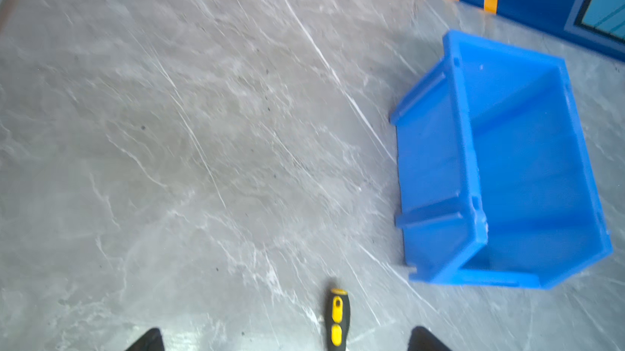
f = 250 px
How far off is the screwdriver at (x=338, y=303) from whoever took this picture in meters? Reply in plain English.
Depth: 0.270 metres.
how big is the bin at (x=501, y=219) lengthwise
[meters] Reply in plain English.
Maybe 0.264 metres.
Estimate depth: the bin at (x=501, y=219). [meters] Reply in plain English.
0.327 metres.
